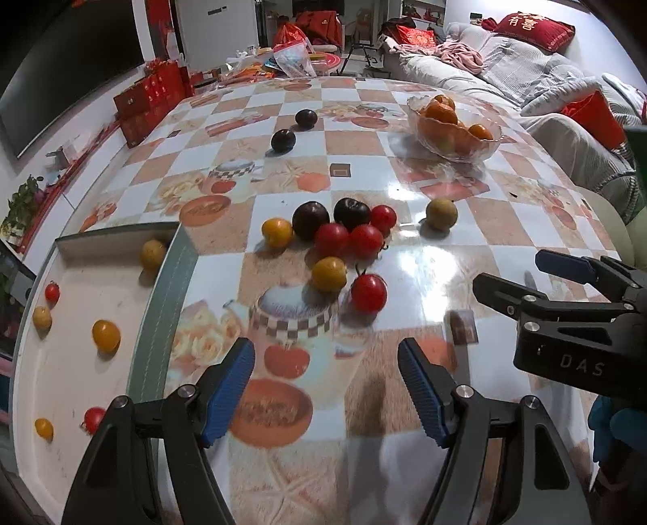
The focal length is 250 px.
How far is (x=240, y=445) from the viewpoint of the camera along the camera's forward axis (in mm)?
109

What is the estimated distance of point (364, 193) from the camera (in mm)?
209

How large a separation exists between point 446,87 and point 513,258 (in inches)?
54.85

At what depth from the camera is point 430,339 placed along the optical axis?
142 mm

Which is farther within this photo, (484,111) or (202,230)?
(484,111)

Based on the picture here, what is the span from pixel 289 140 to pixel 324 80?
0.964ft

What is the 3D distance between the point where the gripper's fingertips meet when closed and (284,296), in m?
0.044

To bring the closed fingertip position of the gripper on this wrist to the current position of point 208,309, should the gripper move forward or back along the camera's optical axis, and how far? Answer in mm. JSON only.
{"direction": "forward", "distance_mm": 22}

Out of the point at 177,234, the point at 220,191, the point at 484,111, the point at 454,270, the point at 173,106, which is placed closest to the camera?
the point at 177,234

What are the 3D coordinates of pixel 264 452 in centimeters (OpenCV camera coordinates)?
(-3.4, 9.6, 10.8)

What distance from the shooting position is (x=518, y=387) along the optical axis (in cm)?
11.9

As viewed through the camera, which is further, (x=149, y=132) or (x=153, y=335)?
(x=149, y=132)

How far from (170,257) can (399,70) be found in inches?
92.80

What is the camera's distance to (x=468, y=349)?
0.450 ft

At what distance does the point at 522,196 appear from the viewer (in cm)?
22.1

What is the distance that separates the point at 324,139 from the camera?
0.263m

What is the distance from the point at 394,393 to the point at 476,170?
0.266 meters

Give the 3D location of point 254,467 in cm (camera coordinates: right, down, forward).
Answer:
(-3.9, 10.5, 10.3)

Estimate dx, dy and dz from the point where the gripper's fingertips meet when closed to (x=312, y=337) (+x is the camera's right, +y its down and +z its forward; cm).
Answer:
(-0.8, 0.2, 1.4)

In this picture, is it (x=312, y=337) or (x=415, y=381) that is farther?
(x=312, y=337)

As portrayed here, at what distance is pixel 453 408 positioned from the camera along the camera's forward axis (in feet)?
0.222

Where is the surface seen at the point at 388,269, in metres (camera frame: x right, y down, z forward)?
(0.043, -0.005, 0.169)

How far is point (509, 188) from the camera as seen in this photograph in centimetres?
22.7

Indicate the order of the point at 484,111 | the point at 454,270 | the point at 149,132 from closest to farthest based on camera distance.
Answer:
the point at 454,270 < the point at 484,111 < the point at 149,132

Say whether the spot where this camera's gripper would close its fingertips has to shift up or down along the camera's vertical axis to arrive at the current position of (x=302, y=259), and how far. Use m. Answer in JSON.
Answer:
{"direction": "up", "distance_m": 0.046}

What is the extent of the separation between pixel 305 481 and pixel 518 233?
26.7 cm

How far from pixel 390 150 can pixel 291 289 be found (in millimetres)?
202
